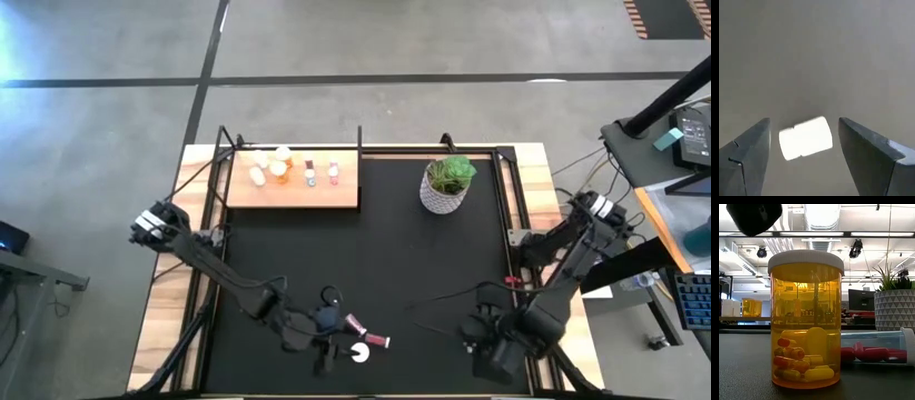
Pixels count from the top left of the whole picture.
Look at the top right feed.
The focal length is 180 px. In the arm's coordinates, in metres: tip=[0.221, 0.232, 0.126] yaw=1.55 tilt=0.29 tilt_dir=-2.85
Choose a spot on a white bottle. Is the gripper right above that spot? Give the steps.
White bottle: at (806, 138)
Where the gripper would land: (808, 102)
Offset right in the image ≈ -0.003 m
Offset up in the image ≈ -0.041 m
Image right, in the arm's axes = (cos(yaw), sin(yaw)) = (cos(1.55), sin(1.55)) = (0.021, 1.000)
Image up, in the arm's axes = (-sin(yaw), cos(yaw)) = (-1.000, 0.021)
Move = offset right × image right + offset up × image up = -0.003 × (0.021, 1.000) + (-0.041) × (-1.000, 0.021) = (0.041, -0.004) m
New position = tip + move = (0.221, 0.232) + (0.041, -0.004) = (0.262, 0.228) m
Length of the move = √(0.041² + (-0.004)²) = 0.041 m
Lined up (within 0.02 m)? 0.041 ≥ 0.02, so no
